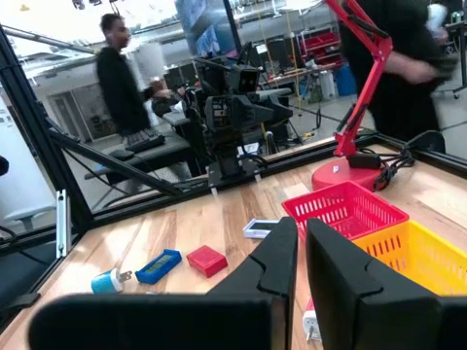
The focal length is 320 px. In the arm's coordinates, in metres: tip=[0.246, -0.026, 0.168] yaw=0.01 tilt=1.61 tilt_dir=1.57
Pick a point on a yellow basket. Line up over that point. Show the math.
Yellow basket: at (406, 246)
Going straight down, the gripper lands: below the image
Error right in the image ≈ 0.099 m
Error up in the image ≈ 0.199 m
Image right, in the arm's axes = (cos(yaw), sin(yaw)) = (cos(0.01), sin(0.01)) = (1.000, 0.010)
Image up, in the arm's axes = (-sin(yaw), cos(yaw)) = (-0.010, 1.000)
Move = error right × image right + error up × image up = 0.099 × (1.000, 0.010) + 0.199 × (-0.010, 1.000) = (0.097, 0.200) m
Target = tip + move = (0.246, -0.026) + (0.097, 0.200) = (0.343, 0.174) m
Length of the move = √(0.097² + 0.200²) = 0.222 m
Already lined up (within 0.02 m)? 0.222 ≥ 0.02, so no
